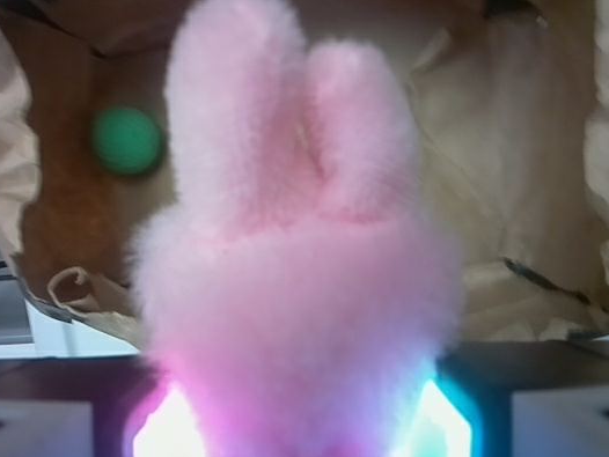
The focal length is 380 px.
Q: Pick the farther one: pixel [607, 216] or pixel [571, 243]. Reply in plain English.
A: Comparing how far pixel [607, 216] and pixel [571, 243] are from the camera, the farther is pixel [571, 243].
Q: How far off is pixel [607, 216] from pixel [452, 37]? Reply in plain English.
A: As the crow flies, pixel [452, 37] to pixel [607, 216] is 157mm.
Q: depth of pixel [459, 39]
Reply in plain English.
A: The range from the camera to pixel [459, 39] is 233mm.
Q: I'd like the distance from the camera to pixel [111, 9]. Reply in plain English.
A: Measured from the camera, pixel [111, 9] is 197mm away.
